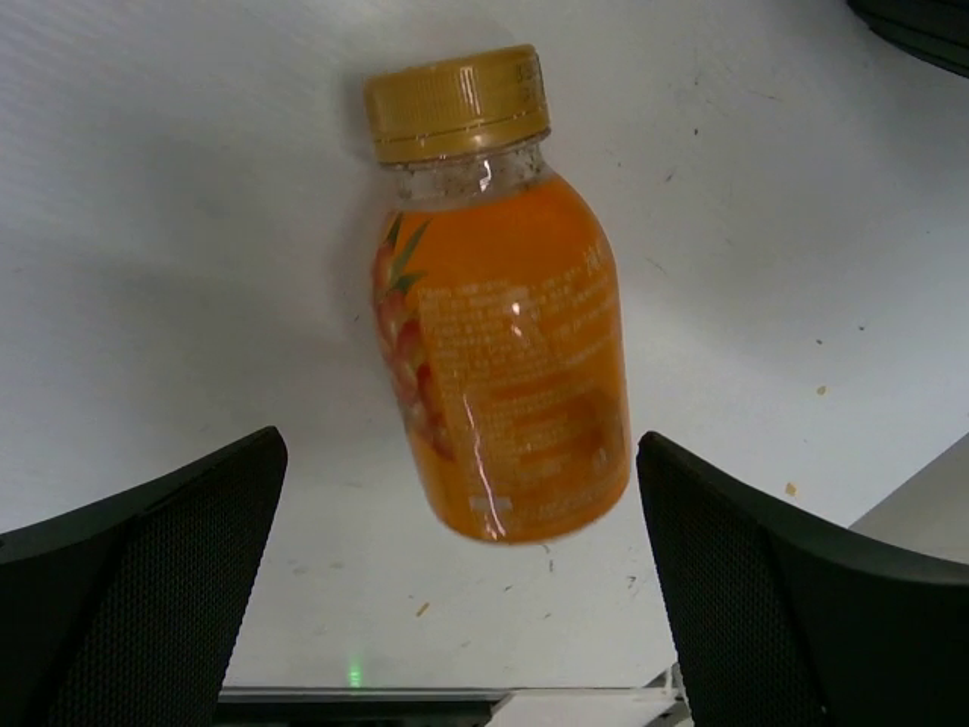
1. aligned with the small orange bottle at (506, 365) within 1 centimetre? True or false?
False
